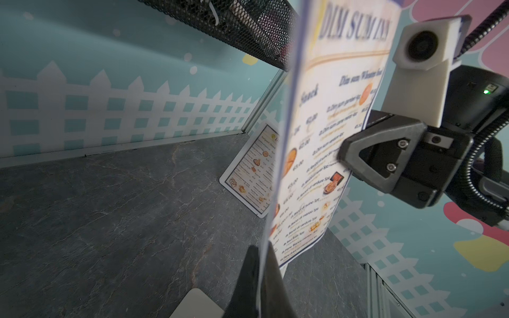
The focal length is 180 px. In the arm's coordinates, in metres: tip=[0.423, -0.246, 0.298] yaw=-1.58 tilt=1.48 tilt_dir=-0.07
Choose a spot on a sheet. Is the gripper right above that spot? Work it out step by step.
Sheet: pixel (324, 137)
Spot straight below the gripper: (257, 255)
Error right in the picture ≈ 0.007 m
Error up in the picture ≈ 0.038 m
Picture right, in the arm's axes = (cos(yaw), sin(yaw)) = (cos(-1.58), sin(-1.58)) = (-0.009, -1.000)
Picture up, in the arm's axes = (-sin(yaw), cos(yaw)) = (1.000, -0.009)
Move = error right * picture right + error up * picture up = 0.007 * (-0.009, -1.000) + 0.038 * (1.000, -0.009) = (0.038, -0.007) m
Goal = tip + move = (0.423, -0.246) + (0.038, -0.007) = (0.461, -0.253) m
Length of the move = sqrt(0.038^2 + (-0.007)^2) = 0.039 m
Lined up (within 0.02 m)? 0.039 >= 0.02, so no
